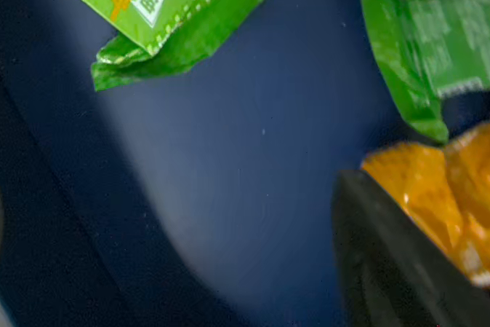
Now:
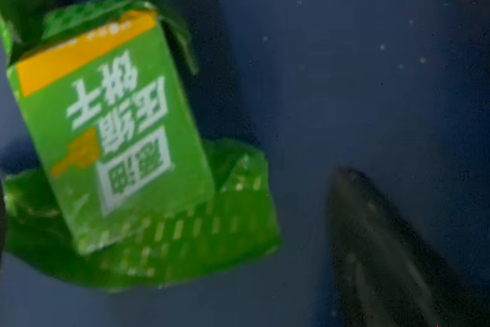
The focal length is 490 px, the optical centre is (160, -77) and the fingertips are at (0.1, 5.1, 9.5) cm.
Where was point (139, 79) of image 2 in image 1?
out of view
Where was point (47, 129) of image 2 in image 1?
out of view
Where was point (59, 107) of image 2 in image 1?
out of view
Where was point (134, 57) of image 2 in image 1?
out of view
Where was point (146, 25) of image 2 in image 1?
out of view
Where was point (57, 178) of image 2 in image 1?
[117, 22]
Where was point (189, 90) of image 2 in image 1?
out of view
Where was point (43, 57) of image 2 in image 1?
out of view
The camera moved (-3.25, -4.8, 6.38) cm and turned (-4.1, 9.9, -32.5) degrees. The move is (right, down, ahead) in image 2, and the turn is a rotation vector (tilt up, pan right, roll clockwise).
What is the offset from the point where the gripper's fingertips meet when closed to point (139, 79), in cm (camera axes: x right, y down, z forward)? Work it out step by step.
Same point in image 1: out of view, so can't triangulate
Depth by eye ≈ 9.8 cm
Right of the camera ≈ -0.4 cm
Down from the camera ≈ 2.9 cm
Offset = (right, down, depth) - fingertips = (-0.4, 2.9, 9.8) - (0.1, 5.1, 9.5) = (-0.5, -2.2, 0.3) cm
Would the fingertips close on that exact spot? maybe
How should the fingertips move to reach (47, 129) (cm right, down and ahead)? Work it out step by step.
Same point in image 1: out of view, so can't triangulate
Depth by eye ≈ 9.7 cm
Right of the camera ≈ -2.2 cm
Down from the camera ≈ 3.8 cm
Offset = (right, down, depth) - fingertips = (-2.2, 3.8, 9.7) - (0.1, 5.1, 9.5) = (-2.3, -1.3, 0.2) cm
Would the fingertips close on that exact spot? maybe
